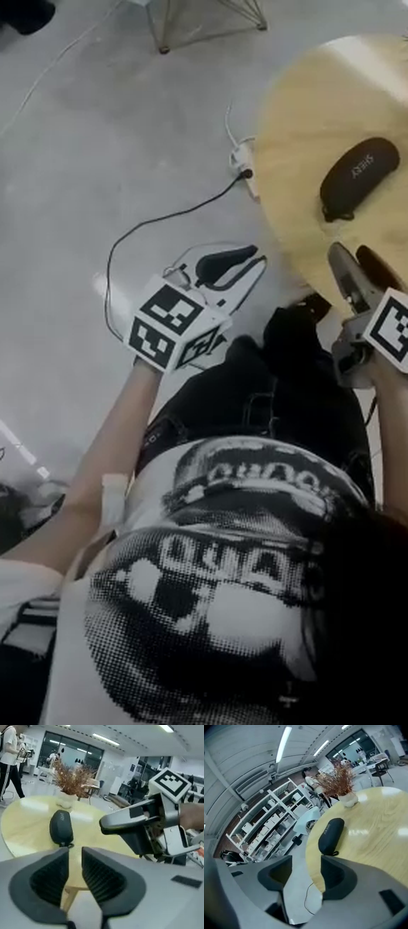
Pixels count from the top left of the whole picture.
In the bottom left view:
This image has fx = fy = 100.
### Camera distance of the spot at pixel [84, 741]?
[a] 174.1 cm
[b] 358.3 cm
b

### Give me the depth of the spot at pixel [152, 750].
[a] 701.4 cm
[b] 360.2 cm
b

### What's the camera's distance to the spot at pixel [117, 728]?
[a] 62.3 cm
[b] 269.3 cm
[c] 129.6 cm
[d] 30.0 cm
b

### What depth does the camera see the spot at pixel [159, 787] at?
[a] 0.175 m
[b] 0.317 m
a

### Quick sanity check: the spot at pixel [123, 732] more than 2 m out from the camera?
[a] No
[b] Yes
b

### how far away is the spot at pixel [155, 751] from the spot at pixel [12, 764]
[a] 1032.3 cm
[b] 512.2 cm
b

